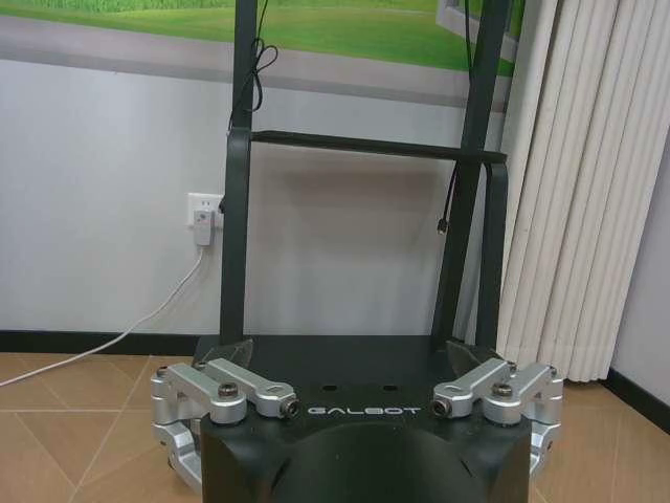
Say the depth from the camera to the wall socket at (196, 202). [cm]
97.4 cm

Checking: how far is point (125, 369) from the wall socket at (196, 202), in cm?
44.1 cm

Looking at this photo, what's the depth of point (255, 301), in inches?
41.8 in

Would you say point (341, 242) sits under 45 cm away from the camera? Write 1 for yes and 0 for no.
0

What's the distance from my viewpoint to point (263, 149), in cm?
96.4 cm

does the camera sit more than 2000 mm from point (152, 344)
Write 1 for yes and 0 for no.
0

